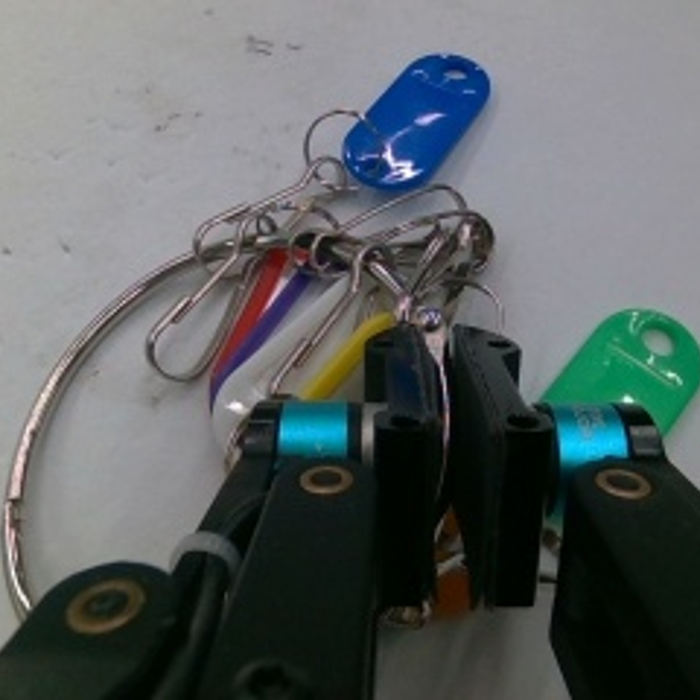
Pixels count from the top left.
Before grasping, the arm should get the green tag at (637,366) into the image centre. Should the camera yaw right or left?
right
Suppose a light puff of air blows the blue tag at (406,138) slightly toward the camera's left. Do the blue tag at (406,138) and the green tag at (637,366) end up closer together or further apart?
further apart
